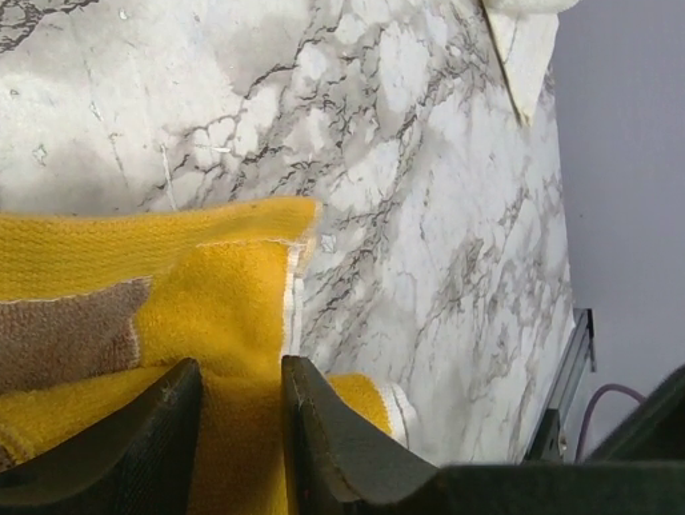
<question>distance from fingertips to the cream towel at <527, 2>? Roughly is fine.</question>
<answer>approximately 0.39 m</answer>
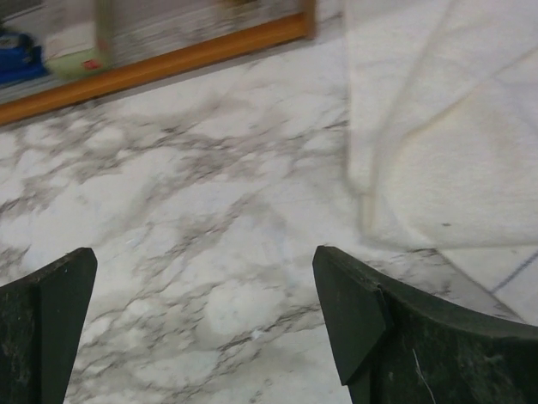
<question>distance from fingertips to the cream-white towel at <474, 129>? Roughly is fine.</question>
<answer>approximately 0.23 m</answer>
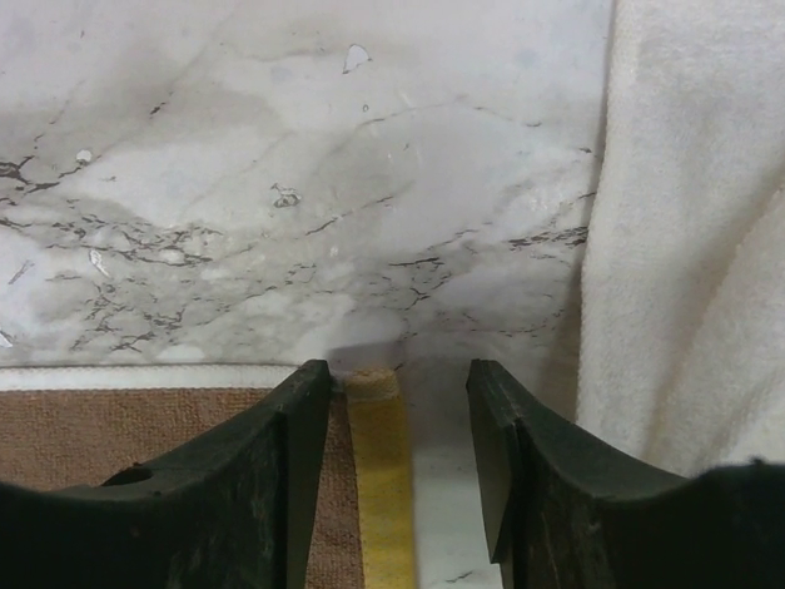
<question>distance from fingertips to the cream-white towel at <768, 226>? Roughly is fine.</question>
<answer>approximately 0.10 m</answer>
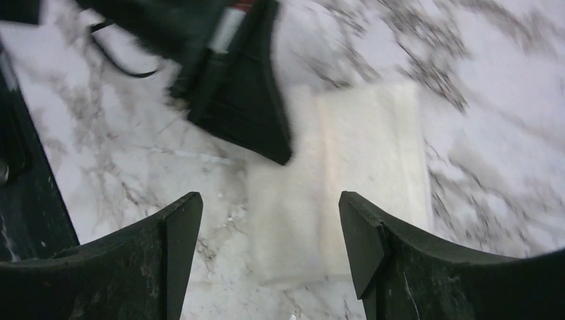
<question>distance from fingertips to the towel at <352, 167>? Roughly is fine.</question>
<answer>approximately 0.12 m</answer>
